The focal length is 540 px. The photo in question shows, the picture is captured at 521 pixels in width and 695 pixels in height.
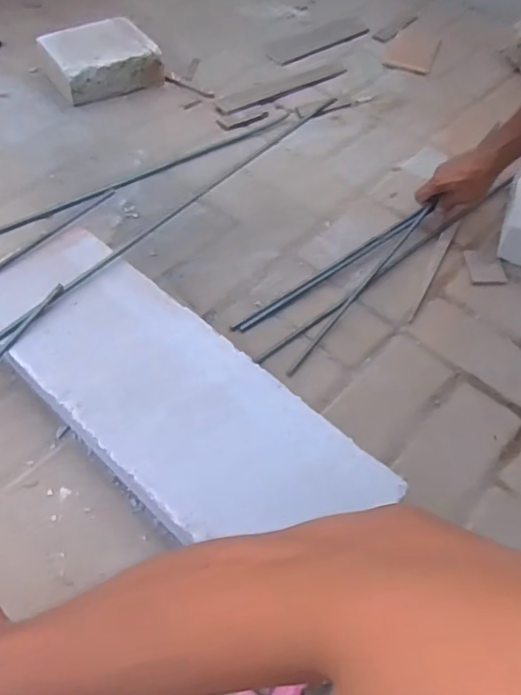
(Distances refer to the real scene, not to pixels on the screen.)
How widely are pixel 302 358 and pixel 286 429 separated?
16.0cm

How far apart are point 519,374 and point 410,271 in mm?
214

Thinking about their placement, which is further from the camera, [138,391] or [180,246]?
[180,246]

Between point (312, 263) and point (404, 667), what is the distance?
2.306 feet

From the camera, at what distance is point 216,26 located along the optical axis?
1158mm

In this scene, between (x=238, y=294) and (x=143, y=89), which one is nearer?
(x=238, y=294)

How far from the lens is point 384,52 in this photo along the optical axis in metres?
1.17

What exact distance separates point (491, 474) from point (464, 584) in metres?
0.53

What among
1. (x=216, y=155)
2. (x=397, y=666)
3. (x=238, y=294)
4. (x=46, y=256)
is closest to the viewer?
(x=397, y=666)

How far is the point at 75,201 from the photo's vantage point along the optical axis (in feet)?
2.86

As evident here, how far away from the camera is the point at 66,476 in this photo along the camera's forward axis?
0.63 m

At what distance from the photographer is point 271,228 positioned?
85.1cm

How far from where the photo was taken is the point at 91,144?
37.19 inches

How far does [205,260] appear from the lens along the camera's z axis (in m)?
0.82

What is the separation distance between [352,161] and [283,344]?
1.316ft

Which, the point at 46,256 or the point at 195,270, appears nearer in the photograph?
the point at 46,256

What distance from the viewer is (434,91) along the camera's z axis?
1135 mm

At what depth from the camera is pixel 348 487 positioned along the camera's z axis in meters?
0.56

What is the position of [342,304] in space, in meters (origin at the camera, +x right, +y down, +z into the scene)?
(0.117, -0.061, 0.770)

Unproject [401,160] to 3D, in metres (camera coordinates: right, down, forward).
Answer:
(0.249, -0.331, 0.957)

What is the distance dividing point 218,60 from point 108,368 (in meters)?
0.78

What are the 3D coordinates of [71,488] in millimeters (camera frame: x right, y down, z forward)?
(-217, 161, 619)

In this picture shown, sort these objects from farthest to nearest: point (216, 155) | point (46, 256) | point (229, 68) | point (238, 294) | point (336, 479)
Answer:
point (229, 68)
point (216, 155)
point (238, 294)
point (46, 256)
point (336, 479)
